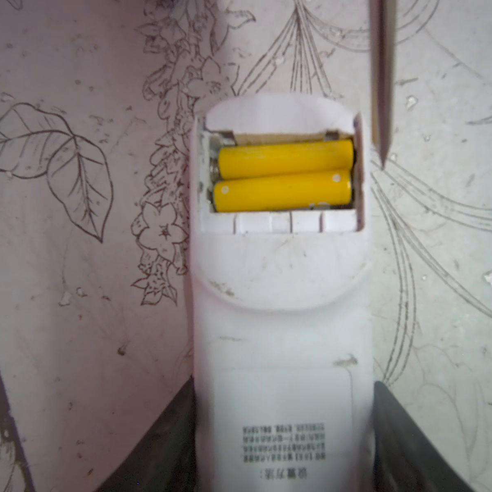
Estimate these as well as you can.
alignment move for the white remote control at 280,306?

0.0 centimetres to the left, 3.6 centimetres up

